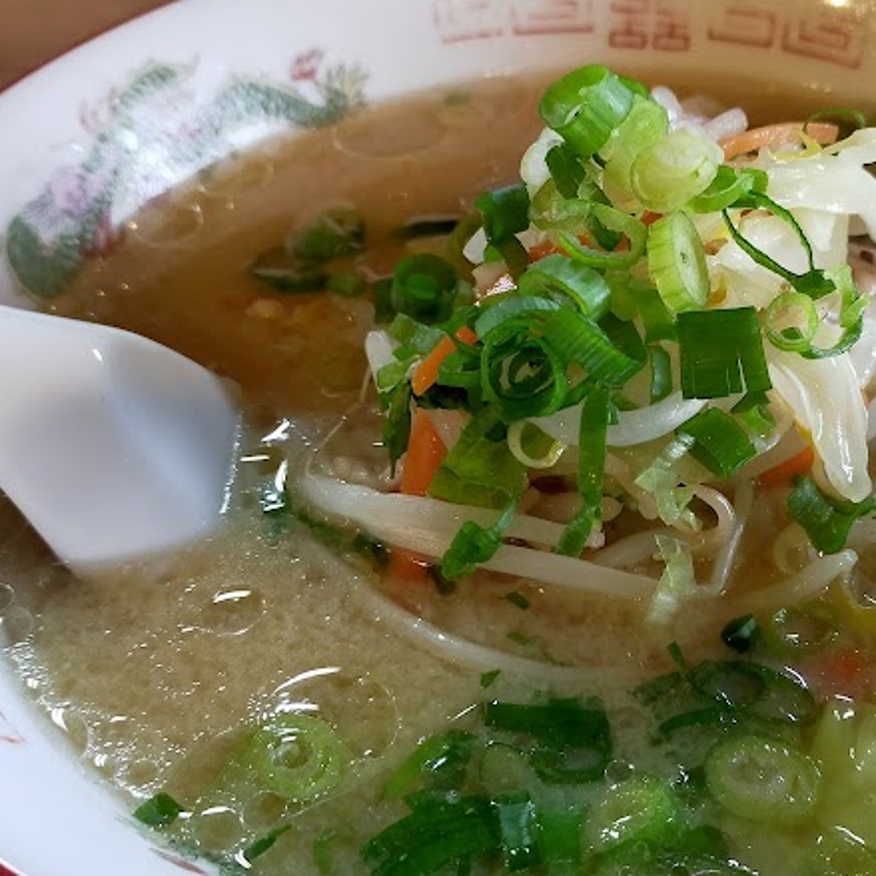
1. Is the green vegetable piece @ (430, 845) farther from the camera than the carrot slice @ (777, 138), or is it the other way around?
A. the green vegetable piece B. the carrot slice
B. the carrot slice
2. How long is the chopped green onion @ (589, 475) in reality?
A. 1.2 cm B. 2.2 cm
B. 2.2 cm
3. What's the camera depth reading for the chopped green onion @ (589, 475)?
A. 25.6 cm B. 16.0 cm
A. 25.6 cm
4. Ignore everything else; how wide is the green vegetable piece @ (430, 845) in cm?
0.8 cm.
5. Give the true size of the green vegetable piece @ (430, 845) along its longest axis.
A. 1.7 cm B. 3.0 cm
A. 1.7 cm
